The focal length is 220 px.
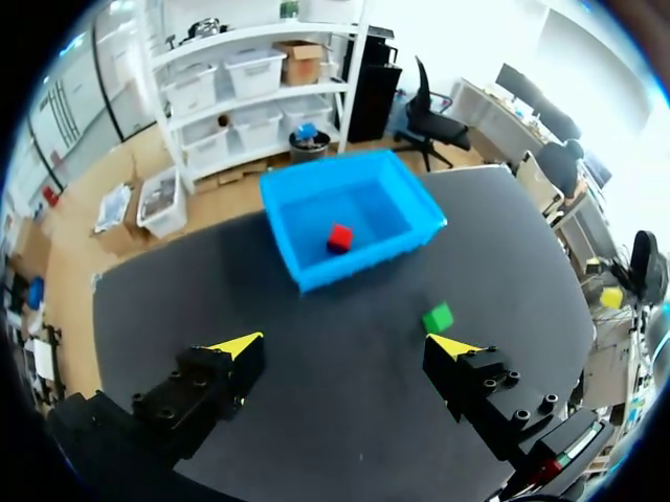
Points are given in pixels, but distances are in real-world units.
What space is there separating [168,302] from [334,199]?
32.1 cm

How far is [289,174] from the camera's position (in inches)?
11.78

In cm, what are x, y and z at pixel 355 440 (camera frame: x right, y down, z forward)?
(1.4, 23.3, 20.6)

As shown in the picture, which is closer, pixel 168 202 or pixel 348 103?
pixel 168 202

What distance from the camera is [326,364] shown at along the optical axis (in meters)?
0.25

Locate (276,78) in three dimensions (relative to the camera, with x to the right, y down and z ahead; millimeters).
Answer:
(-345, -904, 818)

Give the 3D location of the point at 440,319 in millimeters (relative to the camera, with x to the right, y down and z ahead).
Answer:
(128, 85, 269)

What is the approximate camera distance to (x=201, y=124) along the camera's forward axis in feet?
3.21

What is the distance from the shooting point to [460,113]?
198.0 cm

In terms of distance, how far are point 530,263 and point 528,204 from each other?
246 millimetres

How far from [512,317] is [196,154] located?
1.58m

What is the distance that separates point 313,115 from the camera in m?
1.18

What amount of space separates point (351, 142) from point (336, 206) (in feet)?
4.95

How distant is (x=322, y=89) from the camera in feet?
3.29

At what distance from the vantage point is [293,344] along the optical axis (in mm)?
258

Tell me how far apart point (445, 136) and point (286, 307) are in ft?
4.54

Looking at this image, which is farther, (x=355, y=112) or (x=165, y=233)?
(x=355, y=112)

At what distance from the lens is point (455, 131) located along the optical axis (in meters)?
1.15

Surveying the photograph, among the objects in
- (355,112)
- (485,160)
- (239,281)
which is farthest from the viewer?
(485,160)

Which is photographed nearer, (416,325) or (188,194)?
(416,325)

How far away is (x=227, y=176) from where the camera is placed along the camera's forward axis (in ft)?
4.10

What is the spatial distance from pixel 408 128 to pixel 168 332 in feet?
4.98

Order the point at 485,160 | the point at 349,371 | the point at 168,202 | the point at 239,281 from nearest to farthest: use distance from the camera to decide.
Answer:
the point at 349,371 → the point at 239,281 → the point at 168,202 → the point at 485,160
